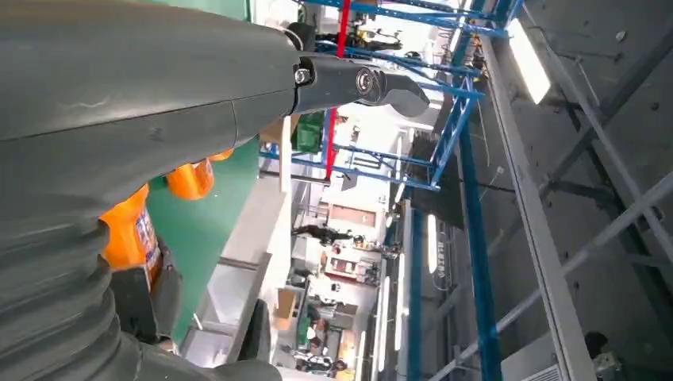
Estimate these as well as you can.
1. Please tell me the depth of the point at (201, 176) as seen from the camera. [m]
0.624 m
